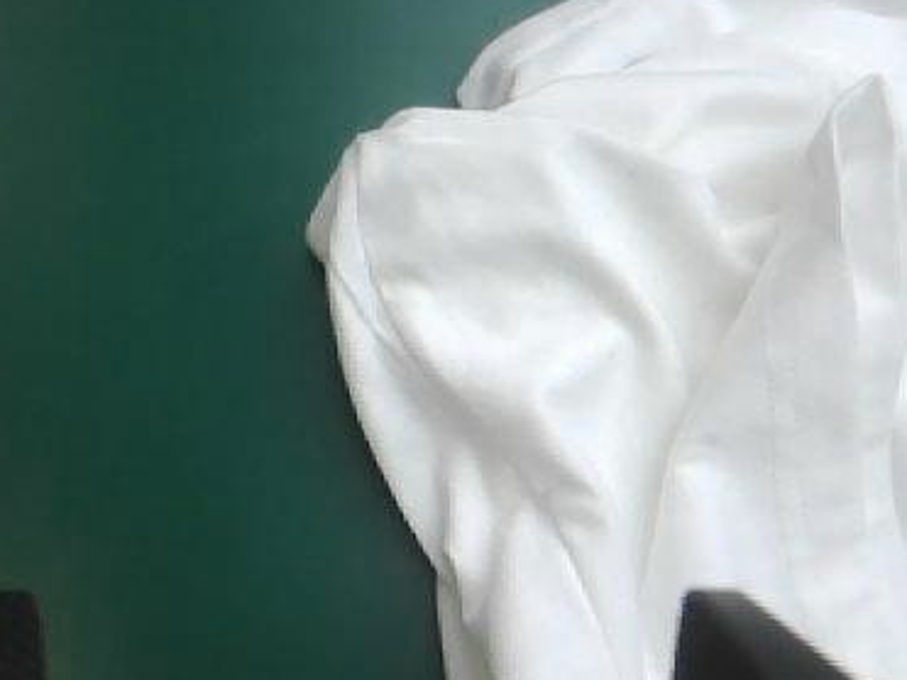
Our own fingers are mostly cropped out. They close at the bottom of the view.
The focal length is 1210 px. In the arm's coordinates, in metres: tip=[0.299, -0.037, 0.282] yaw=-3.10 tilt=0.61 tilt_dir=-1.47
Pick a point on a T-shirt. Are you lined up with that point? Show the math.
T-shirt: pixel (751, 284)
Where the gripper would land if it went straight down: (401, 664)
Gap right in the picture: about 0.101 m
Gap up in the picture: about 0.100 m
Picture right, in the arm's axes = (cos(yaw), sin(yaw)) = (cos(-3.10), sin(-3.10)) = (-0.999, -0.042)
Picture up, in the arm's axes = (-sin(yaw), cos(yaw)) = (0.042, -0.999)
Move = gap right * picture right + gap up * picture up = 0.101 * (-0.999, -0.042) + 0.100 * (0.042, -0.999) = (-0.097, -0.104) m
Target = tip + move = (0.299, -0.037) + (-0.097, -0.104) = (0.202, -0.141) m
Length of the move = sqrt((-0.097)^2 + (-0.104)^2) = 0.142 m
Lined up (within 0.02 m)? 0.142 >= 0.02, so no
